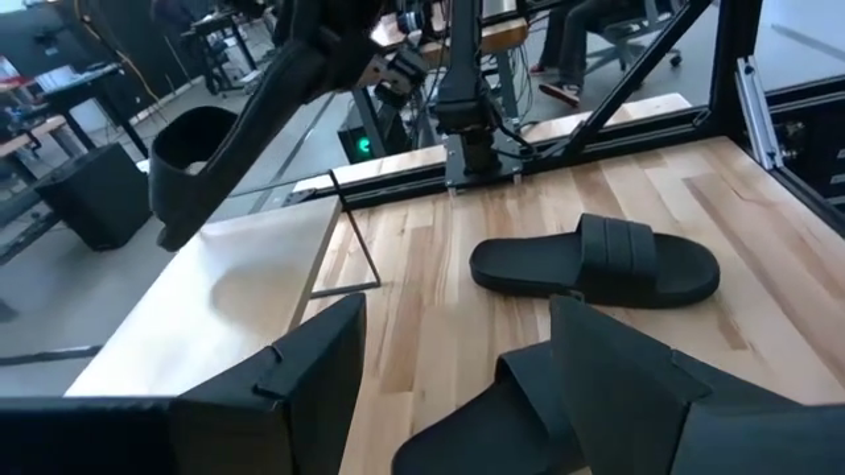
Looking down the gripper's axis, the fingertips are behind the strap @ (617, 239) by 337 millimeters.
In this image, the strap @ (617, 239) sits on the gripper's right.
